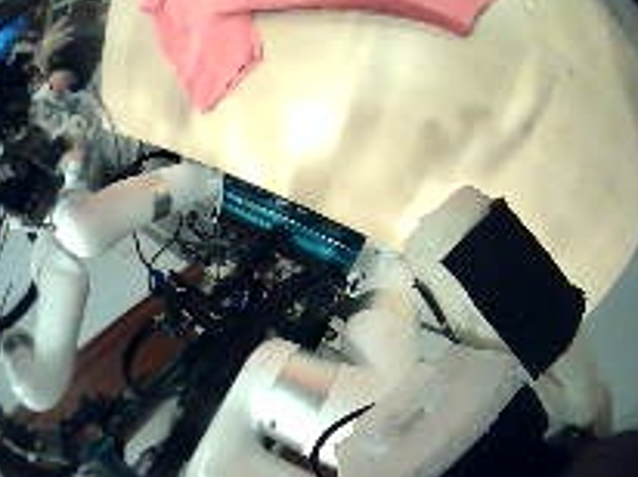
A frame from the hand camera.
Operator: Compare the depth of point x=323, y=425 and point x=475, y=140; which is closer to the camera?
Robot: The closer one is point x=323, y=425.
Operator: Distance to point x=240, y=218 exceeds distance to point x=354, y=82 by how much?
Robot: The gap is 23.7 centimeters.
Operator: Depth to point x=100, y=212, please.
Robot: 25.7 centimeters or so.
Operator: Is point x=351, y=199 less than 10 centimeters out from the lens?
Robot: no
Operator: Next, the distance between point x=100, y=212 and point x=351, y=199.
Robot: That's roughly 38.0 centimeters.
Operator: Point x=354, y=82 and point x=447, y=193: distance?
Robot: Looks like 18.7 centimeters.
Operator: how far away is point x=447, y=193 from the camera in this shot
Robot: Roughly 29.0 centimeters from the viewpoint.
